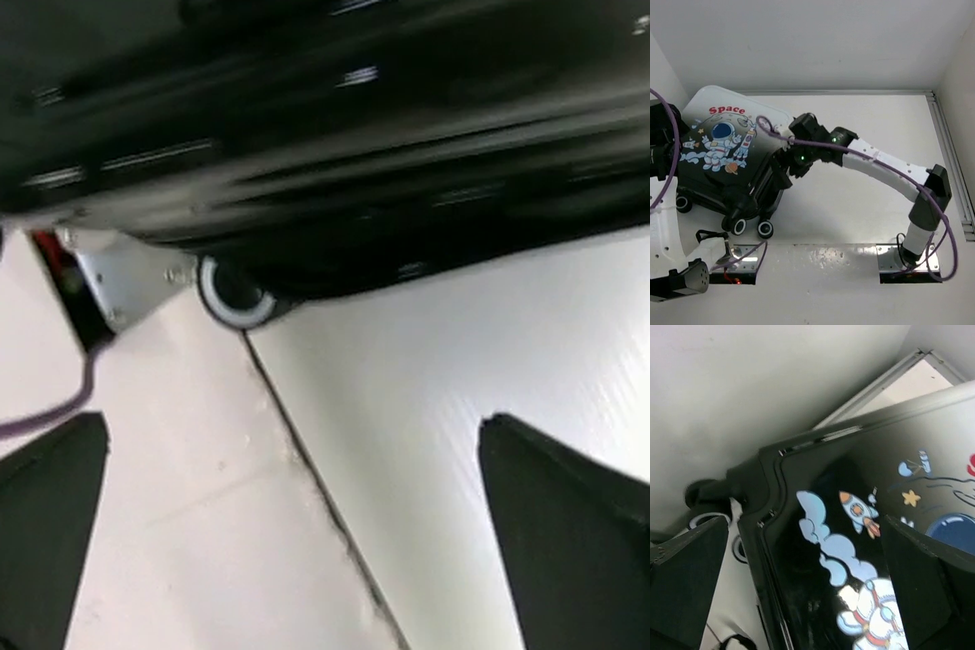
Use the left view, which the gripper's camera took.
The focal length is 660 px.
Find the depth of the spot at pixel (297, 518).
=> 407 millimetres
depth of the caster at (232, 292)
=> 357 millimetres
Determine the distance from the caster at (232, 292) to the spot at pixel (285, 552).
=> 174 millimetres
Along the optical axis, what's the offset from the spot at pixel (46, 461) to the spot at pixel (393, 356)?
=> 257 millimetres
